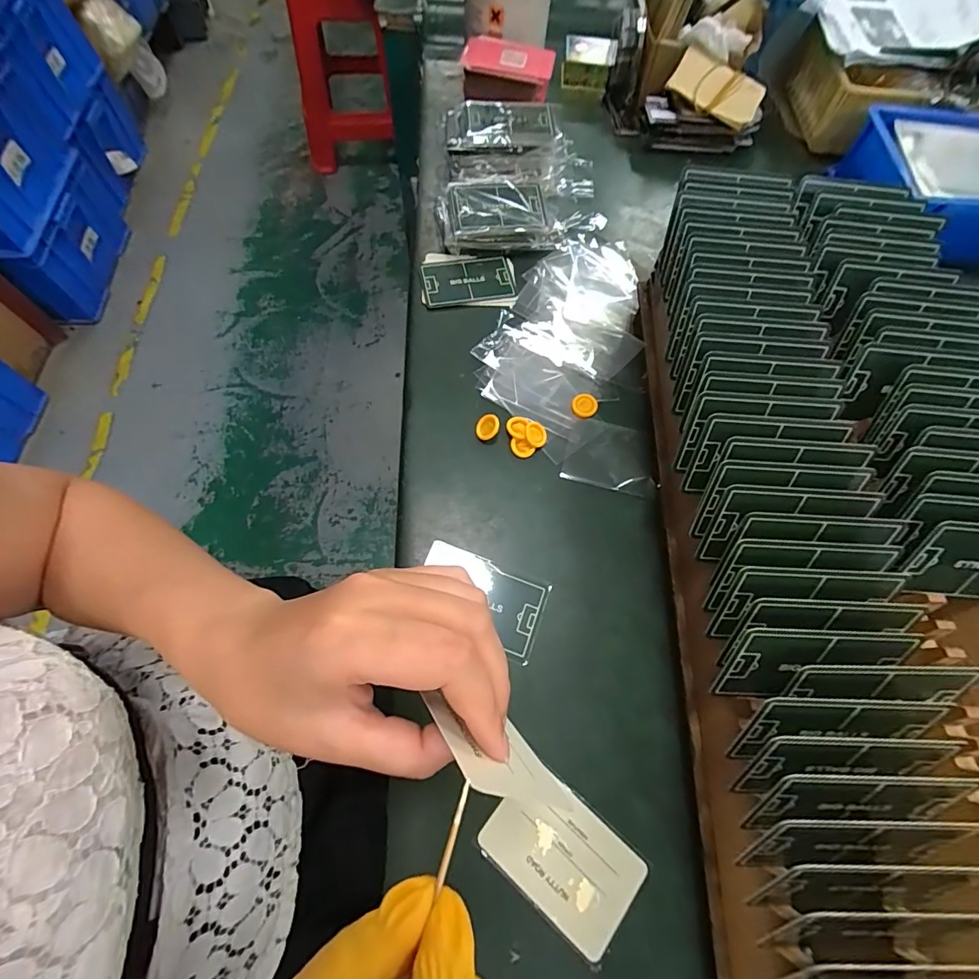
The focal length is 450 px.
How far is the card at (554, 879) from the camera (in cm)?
25.2
